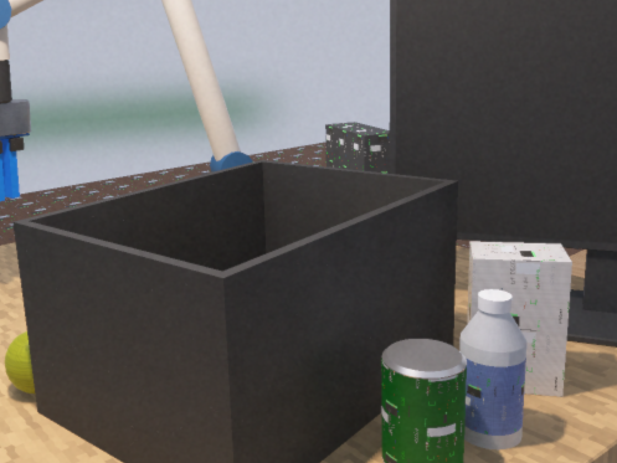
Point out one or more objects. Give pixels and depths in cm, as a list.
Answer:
- can [423,410]: 61.2 cm
- box [531,302]: 75.9 cm
- bottle [494,374]: 66.7 cm
- monitor [608,118]: 90.3 cm

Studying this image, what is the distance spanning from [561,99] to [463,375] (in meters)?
0.457

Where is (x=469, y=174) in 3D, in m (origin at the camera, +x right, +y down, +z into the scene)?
(0.222, -0.080, 0.979)

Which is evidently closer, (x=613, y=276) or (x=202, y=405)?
(x=202, y=405)

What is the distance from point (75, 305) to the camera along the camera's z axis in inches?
25.57

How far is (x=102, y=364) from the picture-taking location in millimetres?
643

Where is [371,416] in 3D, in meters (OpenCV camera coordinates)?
(0.065, 0.192, 0.735)

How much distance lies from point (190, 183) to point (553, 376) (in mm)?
475

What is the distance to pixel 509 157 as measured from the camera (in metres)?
0.955

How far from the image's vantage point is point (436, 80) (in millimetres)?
958

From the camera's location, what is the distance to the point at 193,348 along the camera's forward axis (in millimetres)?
555

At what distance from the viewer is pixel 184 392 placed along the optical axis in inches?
22.67

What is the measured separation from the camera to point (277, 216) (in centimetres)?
98.7

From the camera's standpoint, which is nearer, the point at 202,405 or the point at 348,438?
the point at 202,405

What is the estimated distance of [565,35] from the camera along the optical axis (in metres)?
0.892

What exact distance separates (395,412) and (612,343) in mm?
404

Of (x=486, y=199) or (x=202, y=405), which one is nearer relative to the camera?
(x=202, y=405)

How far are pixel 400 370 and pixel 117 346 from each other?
254mm
